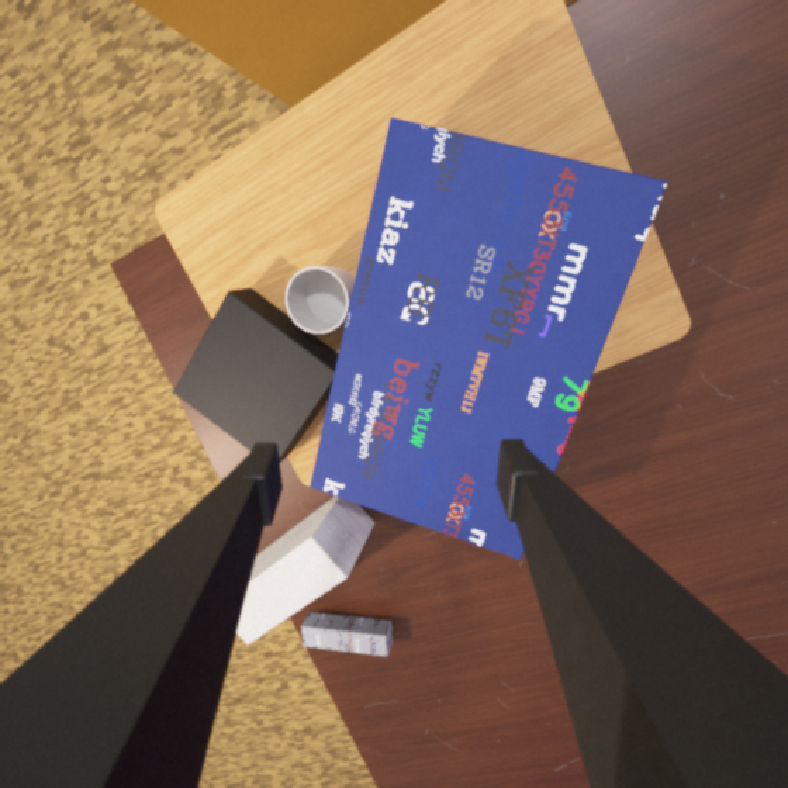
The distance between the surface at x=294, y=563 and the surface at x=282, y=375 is 13.7 centimetres.
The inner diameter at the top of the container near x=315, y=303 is 4.4 centimetres.
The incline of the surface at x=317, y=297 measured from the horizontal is 0 deg.
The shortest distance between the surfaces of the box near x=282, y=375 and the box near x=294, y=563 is 5.2 centimetres.
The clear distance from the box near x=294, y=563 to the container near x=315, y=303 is 13.7 centimetres.
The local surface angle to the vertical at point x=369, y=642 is 89 deg.
